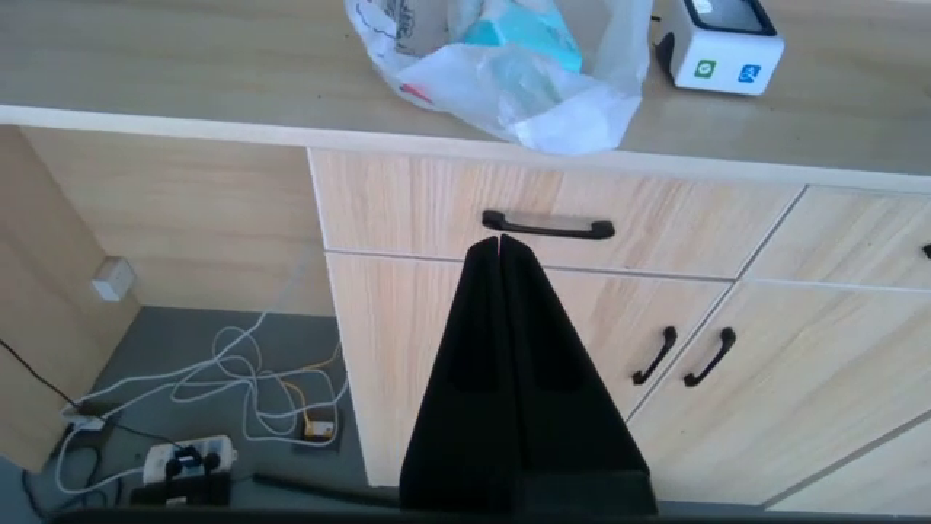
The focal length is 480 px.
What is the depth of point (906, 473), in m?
0.912
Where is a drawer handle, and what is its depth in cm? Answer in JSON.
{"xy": [549, 226], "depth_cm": 48.0}
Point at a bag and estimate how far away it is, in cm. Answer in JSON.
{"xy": [495, 73], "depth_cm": 32.0}
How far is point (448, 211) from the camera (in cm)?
47.3
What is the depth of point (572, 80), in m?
0.330
